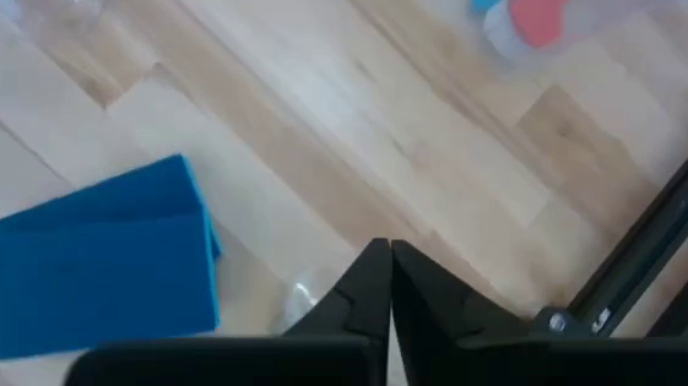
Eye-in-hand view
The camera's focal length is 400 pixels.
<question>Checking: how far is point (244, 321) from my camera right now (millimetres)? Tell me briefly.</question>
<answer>That's 246 millimetres.</answer>
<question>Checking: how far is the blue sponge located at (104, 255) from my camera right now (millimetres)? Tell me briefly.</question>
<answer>That's 212 millimetres.</answer>
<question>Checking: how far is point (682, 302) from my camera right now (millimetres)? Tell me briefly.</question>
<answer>That's 252 millimetres.</answer>
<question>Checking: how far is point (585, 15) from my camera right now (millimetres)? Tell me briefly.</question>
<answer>That's 270 millimetres.</answer>
